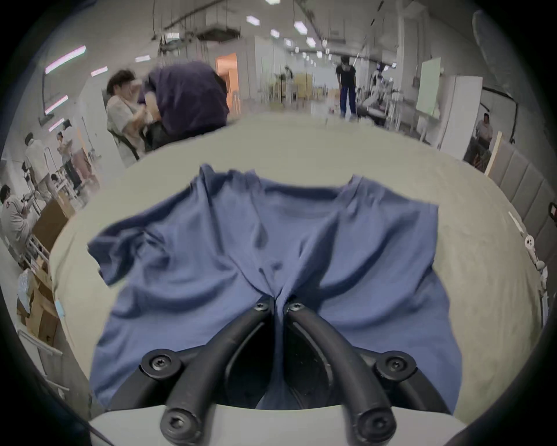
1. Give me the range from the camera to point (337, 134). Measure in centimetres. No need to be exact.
Close to 47 centimetres.
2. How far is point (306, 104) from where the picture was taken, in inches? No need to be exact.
173 inches.
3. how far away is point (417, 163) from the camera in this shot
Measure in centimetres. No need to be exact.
36 centimetres.
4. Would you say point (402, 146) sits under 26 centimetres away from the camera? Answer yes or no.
no
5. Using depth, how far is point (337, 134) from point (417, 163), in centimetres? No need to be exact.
Around 27 centimetres, point to point.
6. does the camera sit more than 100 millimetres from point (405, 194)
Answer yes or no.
yes
